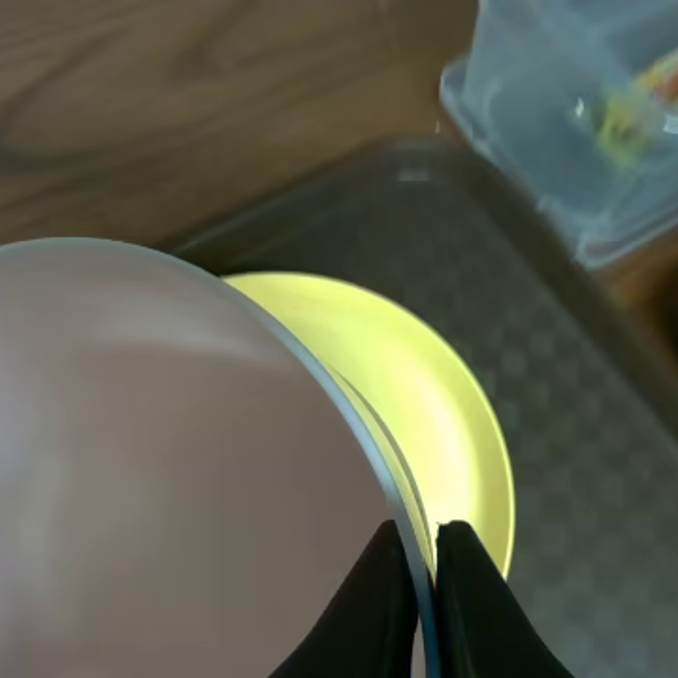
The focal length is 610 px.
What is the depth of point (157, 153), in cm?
30.4
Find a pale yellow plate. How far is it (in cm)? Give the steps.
Location: (405, 379)
Edges: (311, 275), (512, 555)
Size in the image = sqrt((512 - 311)^2 + (555 - 275)^2) = 345 px
Physical size ≈ 14.0 cm
Depth = focal length * physical size / size in the image = 610 * 14.0 / 345 = 24.8 cm
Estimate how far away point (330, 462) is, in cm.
12.1
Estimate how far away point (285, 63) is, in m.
0.335
